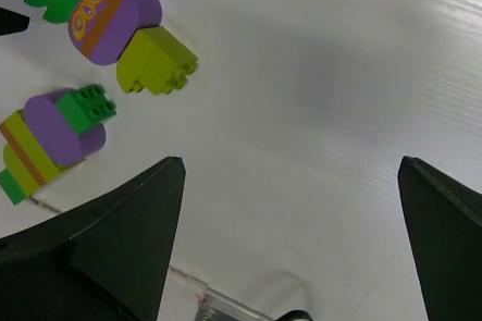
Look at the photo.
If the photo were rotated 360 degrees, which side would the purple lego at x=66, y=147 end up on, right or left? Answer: left
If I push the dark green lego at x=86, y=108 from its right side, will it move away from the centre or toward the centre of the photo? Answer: away from the centre
